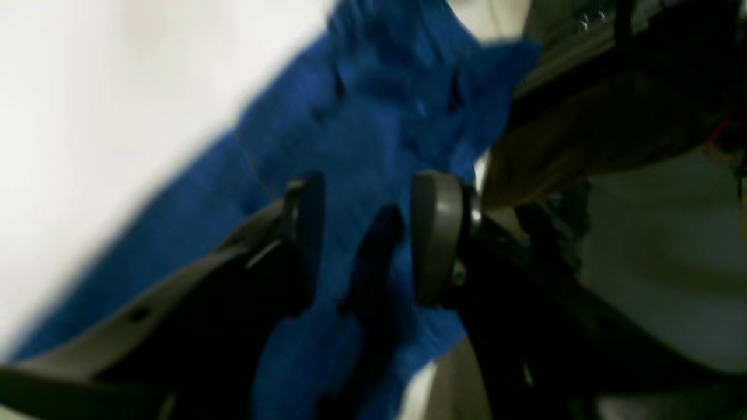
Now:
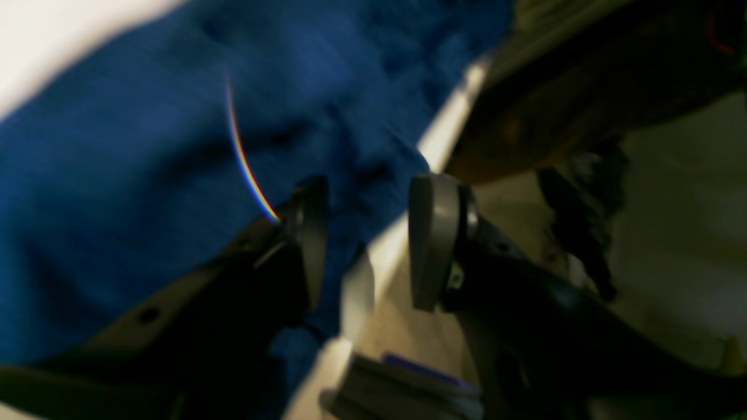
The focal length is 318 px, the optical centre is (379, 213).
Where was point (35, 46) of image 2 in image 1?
[71, 248]
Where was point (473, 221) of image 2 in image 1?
on the gripper
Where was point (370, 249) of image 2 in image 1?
[403, 392]
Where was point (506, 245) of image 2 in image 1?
on the gripper
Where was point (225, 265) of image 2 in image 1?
on the gripper
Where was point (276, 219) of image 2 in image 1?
on the gripper
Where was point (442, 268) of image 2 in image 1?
on the gripper
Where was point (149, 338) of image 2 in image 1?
on the gripper
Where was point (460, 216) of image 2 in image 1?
on the gripper
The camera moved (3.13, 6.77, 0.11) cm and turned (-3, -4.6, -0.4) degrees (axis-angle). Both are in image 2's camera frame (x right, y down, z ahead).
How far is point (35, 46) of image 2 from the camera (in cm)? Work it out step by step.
In image 1: (71, 248)
Lens distortion: too large to triangulate
Depth ≈ 11.5 cm
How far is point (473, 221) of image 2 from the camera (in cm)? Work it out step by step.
In image 1: it moves with the camera, so can't triangulate
Depth ≈ 8.4 cm
